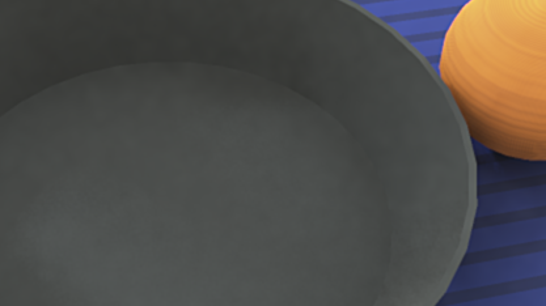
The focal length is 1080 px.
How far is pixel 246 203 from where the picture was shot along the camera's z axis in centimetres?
44.8

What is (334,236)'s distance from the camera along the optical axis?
1.439ft

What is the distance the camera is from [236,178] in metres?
0.457

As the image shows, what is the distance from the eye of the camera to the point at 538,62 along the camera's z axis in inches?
16.77

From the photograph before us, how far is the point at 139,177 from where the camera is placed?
1.494 ft

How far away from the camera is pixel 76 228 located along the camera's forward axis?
0.435 meters

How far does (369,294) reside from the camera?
16.52 inches

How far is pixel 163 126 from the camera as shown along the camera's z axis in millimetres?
476

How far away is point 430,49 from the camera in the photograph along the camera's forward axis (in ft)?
1.724
